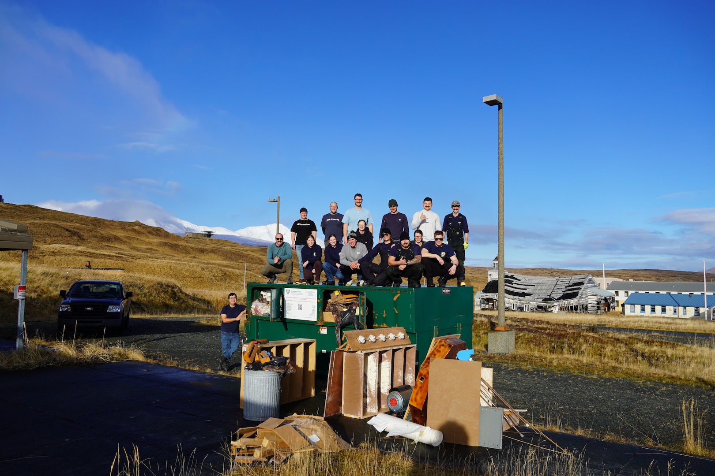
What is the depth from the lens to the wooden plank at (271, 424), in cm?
564.8
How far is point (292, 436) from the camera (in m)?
5.316
